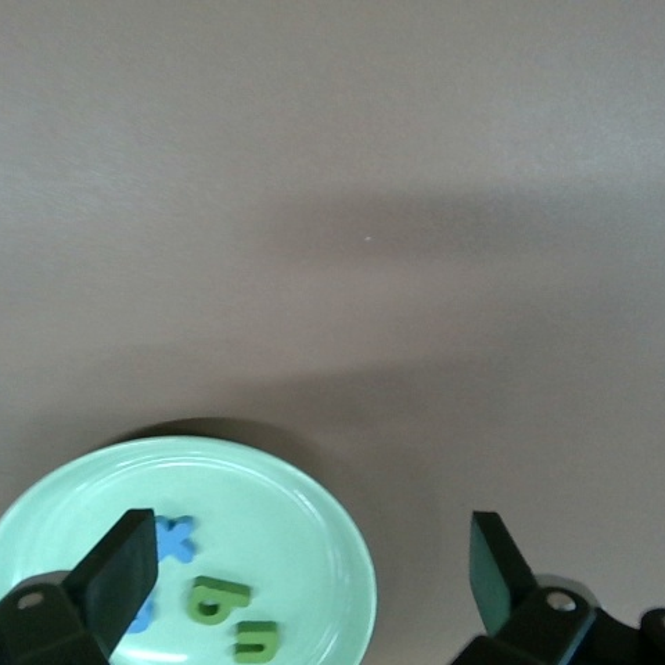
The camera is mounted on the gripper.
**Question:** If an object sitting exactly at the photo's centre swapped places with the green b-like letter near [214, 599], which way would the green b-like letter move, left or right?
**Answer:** right

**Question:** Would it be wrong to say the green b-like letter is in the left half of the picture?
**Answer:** no

